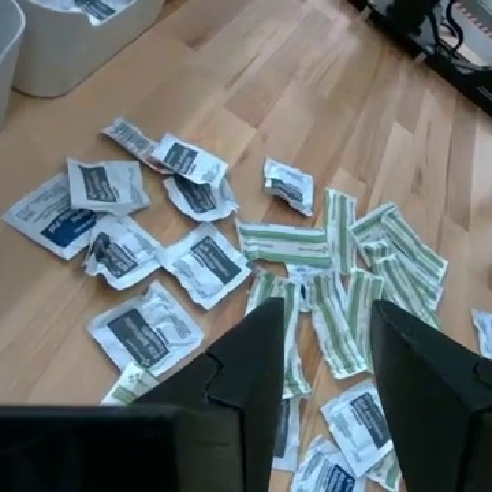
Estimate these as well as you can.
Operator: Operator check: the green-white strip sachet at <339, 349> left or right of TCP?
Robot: From what I can see, right.
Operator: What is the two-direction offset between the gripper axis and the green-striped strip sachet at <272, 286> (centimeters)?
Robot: You'd move 2.6cm to the left and 8.5cm down.
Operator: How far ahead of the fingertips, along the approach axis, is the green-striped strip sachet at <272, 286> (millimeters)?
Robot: Approx. 208mm.
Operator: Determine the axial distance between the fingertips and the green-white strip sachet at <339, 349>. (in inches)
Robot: 7.7in forward.
